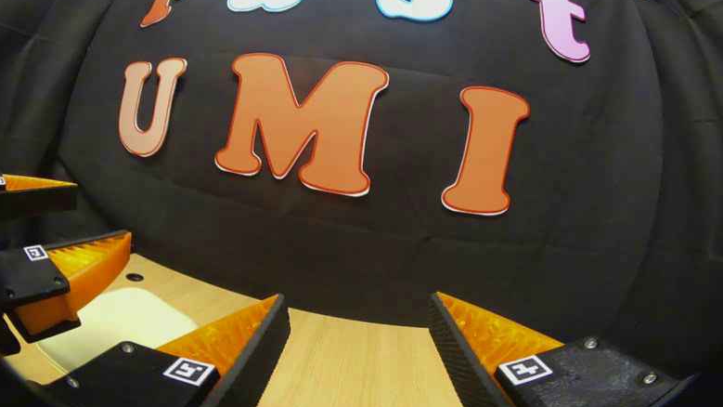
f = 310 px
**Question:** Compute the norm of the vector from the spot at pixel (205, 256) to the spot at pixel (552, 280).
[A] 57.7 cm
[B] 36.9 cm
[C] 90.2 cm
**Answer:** C

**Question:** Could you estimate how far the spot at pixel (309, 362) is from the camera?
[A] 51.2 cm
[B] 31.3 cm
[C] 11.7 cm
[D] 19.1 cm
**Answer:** A

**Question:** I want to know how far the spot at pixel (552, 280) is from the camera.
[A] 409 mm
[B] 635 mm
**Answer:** B

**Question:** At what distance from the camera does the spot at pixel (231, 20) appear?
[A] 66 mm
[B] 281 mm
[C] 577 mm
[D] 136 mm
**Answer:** C

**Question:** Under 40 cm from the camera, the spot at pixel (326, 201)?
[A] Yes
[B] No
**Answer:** B

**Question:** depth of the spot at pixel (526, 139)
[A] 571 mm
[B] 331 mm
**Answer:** A

